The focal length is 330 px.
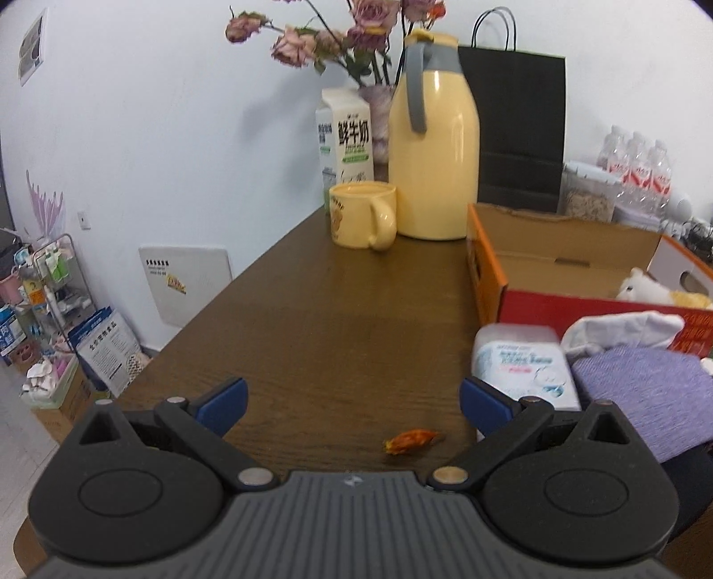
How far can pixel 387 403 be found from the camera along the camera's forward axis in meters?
0.223

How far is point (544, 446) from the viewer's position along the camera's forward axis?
3.15 inches

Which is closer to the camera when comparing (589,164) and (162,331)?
(589,164)

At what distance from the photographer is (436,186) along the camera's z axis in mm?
434

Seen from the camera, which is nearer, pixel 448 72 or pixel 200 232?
pixel 448 72

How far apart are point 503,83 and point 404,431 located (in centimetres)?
56.4

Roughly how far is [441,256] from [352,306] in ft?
0.536

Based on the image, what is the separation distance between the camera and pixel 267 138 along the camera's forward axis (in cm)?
71.8

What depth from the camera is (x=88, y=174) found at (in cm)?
92.3

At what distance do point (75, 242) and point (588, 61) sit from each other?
76.55 inches

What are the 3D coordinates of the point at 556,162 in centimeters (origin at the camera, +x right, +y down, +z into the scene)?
(35.6, -23.9, 47.4)

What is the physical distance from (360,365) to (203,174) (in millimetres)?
797

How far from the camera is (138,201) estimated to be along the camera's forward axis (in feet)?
3.009

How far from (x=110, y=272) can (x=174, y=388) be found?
128.8cm

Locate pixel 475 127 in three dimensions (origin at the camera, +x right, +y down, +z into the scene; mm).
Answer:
(174, -247, 414)

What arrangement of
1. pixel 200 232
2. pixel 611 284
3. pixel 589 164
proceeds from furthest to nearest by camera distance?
pixel 200 232
pixel 589 164
pixel 611 284

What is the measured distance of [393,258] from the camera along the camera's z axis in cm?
42.8

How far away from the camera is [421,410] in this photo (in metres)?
0.214

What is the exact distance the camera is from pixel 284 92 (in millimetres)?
650

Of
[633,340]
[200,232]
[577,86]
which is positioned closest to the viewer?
[633,340]

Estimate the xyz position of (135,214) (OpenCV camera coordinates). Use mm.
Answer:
(-760, -291, 947)

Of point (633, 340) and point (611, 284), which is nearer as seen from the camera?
point (633, 340)

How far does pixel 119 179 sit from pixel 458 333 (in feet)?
3.884
